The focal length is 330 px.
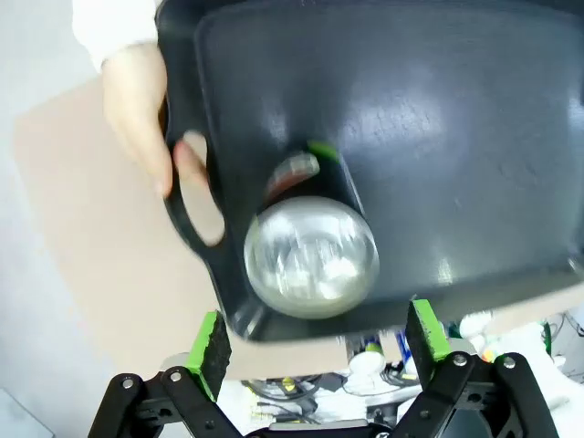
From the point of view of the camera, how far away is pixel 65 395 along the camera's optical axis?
217.4 centimetres

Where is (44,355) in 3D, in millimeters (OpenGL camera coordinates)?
(-1964, -1051, -1946)

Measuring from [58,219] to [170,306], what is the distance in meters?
0.25

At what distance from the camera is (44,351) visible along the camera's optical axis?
1926 mm

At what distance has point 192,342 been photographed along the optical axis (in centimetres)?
57.6

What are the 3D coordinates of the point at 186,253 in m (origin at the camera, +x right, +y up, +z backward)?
(-0.162, -0.046, -0.493)

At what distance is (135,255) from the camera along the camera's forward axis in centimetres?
49.7

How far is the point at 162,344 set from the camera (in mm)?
583

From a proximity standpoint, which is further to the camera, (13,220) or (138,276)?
(13,220)

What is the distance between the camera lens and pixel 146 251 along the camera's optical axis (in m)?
0.49

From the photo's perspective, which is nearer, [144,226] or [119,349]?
[144,226]

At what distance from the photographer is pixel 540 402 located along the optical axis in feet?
0.21

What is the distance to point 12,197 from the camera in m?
1.40

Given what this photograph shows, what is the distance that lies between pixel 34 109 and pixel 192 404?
21.62 inches

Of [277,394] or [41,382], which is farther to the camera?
[41,382]

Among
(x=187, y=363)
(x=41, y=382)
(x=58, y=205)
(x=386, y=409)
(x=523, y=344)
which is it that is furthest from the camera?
(x=41, y=382)

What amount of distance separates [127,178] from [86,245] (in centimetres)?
16.1

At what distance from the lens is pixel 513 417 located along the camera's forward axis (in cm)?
6.7

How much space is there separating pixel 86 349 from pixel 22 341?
79.8 cm

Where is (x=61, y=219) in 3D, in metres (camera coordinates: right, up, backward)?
(-0.397, 0.006, -0.475)

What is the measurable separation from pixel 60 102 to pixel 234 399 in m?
0.75

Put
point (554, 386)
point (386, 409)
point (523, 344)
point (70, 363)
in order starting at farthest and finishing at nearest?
point (70, 363) > point (386, 409) > point (523, 344) > point (554, 386)

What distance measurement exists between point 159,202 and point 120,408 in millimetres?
411
